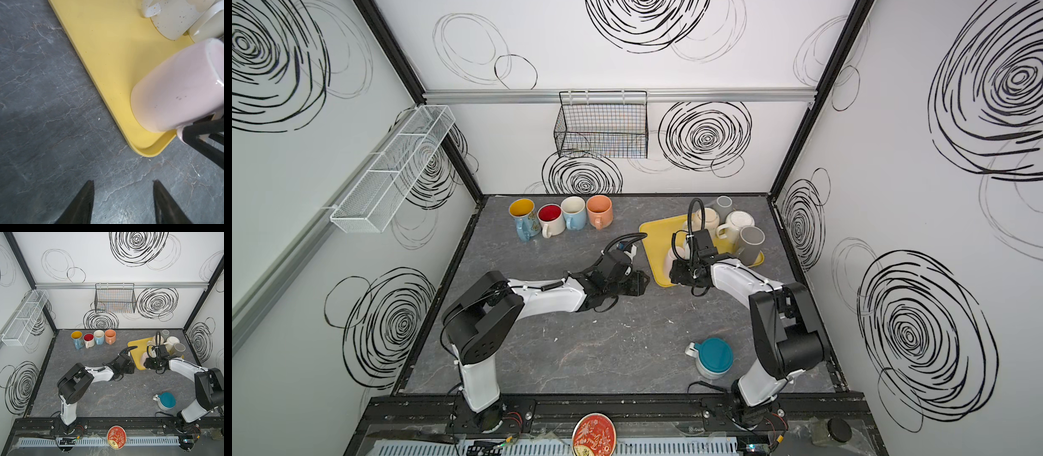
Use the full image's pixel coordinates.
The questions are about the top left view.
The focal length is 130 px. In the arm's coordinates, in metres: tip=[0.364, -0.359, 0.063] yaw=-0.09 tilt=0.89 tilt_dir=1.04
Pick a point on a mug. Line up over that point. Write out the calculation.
Mug: at (178, 91)
Spot straight below the gripper: (99, 177)
Offset right in the picture ~ 0.051 m
Offset up in the picture ~ 0.078 m
Picture right, in the arm's axes = (cos(yaw), sin(yaw)) = (cos(-0.09), sin(-0.09)) = (0.996, -0.090)
Picture up, in the arm's axes = (-sin(yaw), cos(yaw)) = (0.090, 0.996)
Move = offset right * picture right + offset up * picture up = 0.051 * (0.996, -0.090) + 0.078 * (0.090, 0.996) = (0.058, 0.073) m
Target = tip + move = (0.364, -0.359) + (0.058, 0.073) = (0.422, -0.286) m
Distance to move = sqrt(0.058**2 + 0.073**2) = 0.093 m
Lined up already (within 0.02 m)? 0.093 >= 0.02, so no
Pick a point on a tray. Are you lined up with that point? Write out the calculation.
Tray: at (110, 48)
Spot straight below the gripper: (99, 177)
Offset right in the picture ~ 0.004 m
Offset up in the picture ~ 0.165 m
Picture right, in the arm's axes = (cos(yaw), sin(yaw)) = (cos(-0.09), sin(-0.09)) = (0.996, -0.090)
Picture up, in the arm's axes = (-sin(yaw), cos(yaw)) = (0.090, 0.996)
Move = offset right * picture right + offset up * picture up = 0.004 * (0.996, -0.090) + 0.165 * (0.090, 0.996) = (0.019, 0.164) m
Target = tip + move = (0.364, -0.359) + (0.019, 0.164) = (0.383, -0.195) m
Distance to move = sqrt(0.019**2 + 0.164**2) = 0.165 m
Lined up (within 0.02 m)? 0.165 >= 0.02, so no
